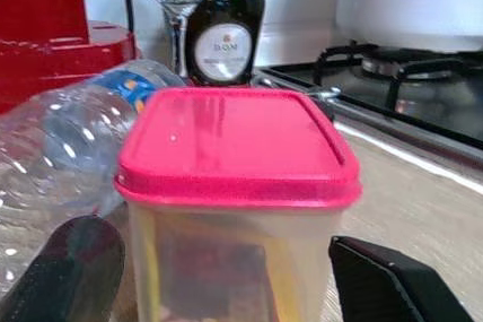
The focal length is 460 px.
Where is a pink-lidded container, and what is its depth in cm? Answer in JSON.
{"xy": [236, 226], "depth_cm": 12.8}
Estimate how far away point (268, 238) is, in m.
0.13
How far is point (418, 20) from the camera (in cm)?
42.0
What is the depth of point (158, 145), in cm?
13.8
